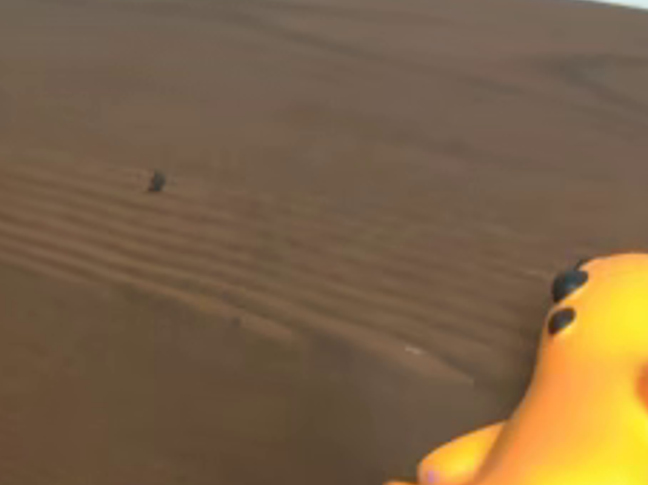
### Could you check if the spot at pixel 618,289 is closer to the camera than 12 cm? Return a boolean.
False

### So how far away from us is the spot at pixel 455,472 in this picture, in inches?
Around 9.6 in

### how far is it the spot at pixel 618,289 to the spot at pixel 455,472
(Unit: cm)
Around 7.6 cm

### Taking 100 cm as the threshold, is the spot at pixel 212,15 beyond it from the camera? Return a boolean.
False

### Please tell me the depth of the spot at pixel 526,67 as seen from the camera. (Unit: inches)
Around 20.2 in

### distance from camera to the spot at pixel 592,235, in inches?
Around 15.6 in

